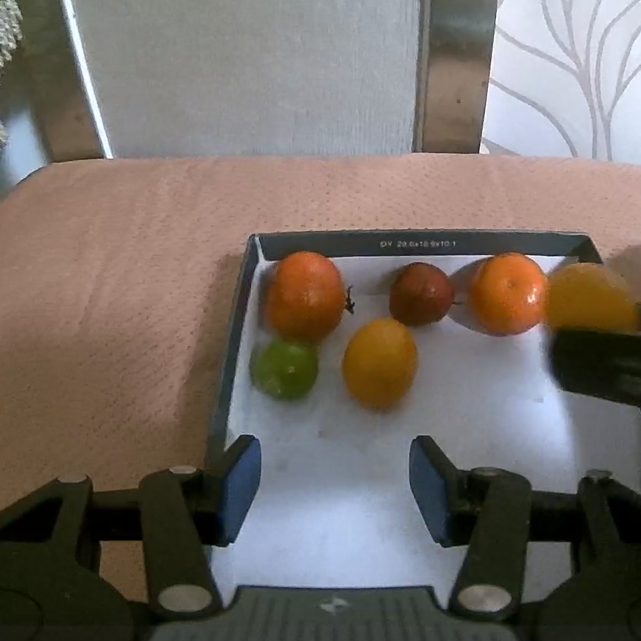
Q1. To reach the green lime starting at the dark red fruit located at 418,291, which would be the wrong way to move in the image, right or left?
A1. Right

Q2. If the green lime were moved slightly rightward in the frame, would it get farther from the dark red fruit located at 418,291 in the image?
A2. No

